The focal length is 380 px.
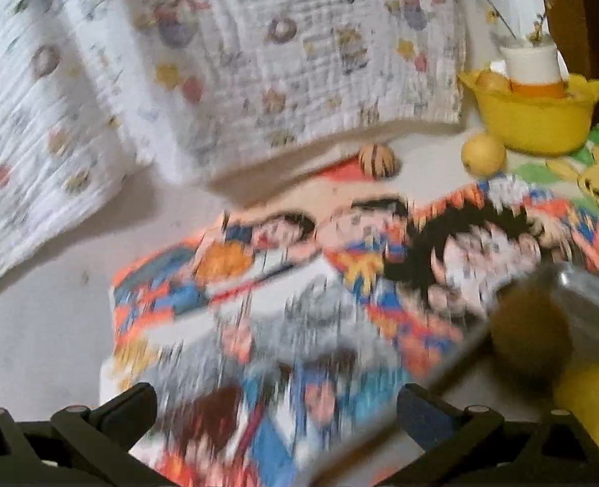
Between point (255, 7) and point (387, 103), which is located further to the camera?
point (387, 103)

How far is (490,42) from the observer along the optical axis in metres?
0.504

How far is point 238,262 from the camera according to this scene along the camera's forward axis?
431mm

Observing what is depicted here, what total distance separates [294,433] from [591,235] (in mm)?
336

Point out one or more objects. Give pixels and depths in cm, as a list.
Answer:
- loose lemon [482,153]: 41.6 cm
- kiwi [527,334]: 20.6 cm
- yellow bowl [533,120]: 40.4 cm
- striped walnut-like fruit [377,160]: 48.2 cm

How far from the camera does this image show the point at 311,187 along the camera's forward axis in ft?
1.672

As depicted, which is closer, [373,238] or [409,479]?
[409,479]

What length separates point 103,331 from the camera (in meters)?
0.503

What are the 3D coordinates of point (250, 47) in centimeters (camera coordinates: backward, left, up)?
(-38.8, 5.2, 22.6)

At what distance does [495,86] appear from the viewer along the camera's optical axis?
445 mm

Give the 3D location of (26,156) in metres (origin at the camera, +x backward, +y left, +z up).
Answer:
(-0.348, 0.313, 0.114)

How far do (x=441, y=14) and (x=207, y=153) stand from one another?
14.67 inches

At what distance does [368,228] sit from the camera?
41.8 cm

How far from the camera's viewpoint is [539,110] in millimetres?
384

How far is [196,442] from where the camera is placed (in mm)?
241

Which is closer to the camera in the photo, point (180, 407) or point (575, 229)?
point (180, 407)

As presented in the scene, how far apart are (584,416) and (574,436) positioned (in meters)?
0.133

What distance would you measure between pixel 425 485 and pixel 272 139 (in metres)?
0.419
